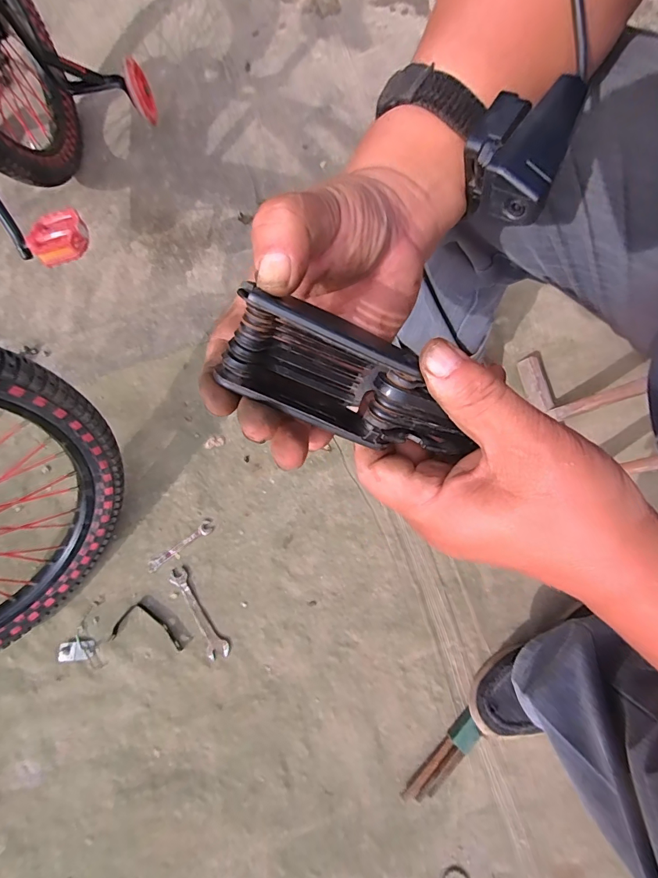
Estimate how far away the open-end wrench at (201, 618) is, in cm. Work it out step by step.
Edges: (178, 566), (224, 659)
True size across the view ≈ 16.1 cm
Size in pixels = √((224 - 178)² + (659 - 566)²) = 104 px
Focal length ≈ 410 px
Depth = focal length · true size / size in pixels = 410 · 16.1 / 104 = 63.5 cm
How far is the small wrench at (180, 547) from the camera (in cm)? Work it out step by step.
Edges: (149, 571), (213, 522)
True size across the view ≈ 13.1 cm
Size in pixels = √((213 - 149)² + (571 - 522)²) = 81 px
Depth = focal length · true size / size in pixels = 410 · 13.1 / 81 = 66.3 cm
